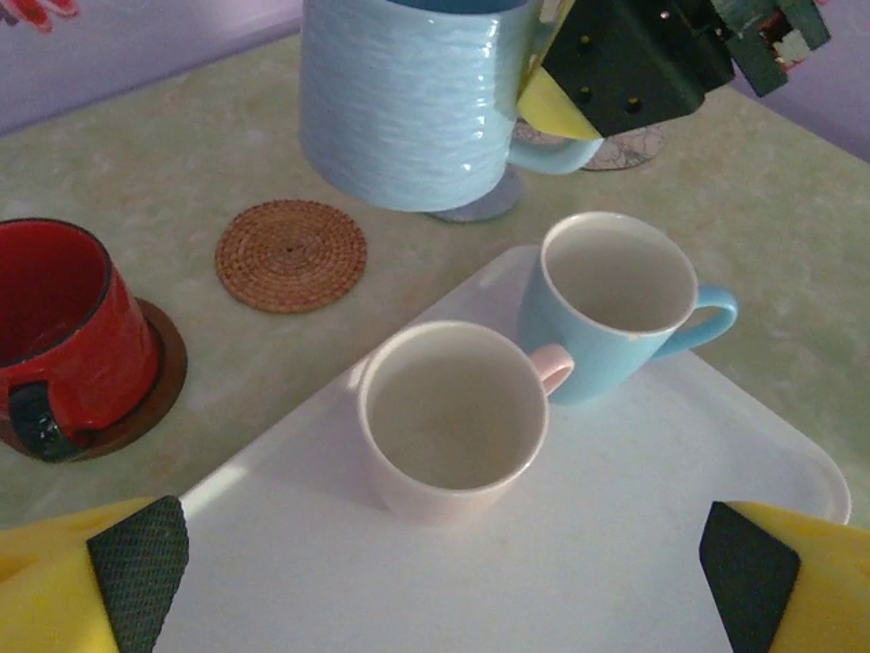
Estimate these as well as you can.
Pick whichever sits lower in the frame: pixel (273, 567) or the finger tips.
In the frame, pixel (273, 567) appears lower than the finger tips.
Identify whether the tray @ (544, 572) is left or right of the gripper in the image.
Right.
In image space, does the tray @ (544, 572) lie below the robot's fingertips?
Yes.
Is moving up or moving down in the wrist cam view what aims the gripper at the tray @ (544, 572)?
That's a move down.
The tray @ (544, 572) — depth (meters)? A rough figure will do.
I'd say 0.29 m.
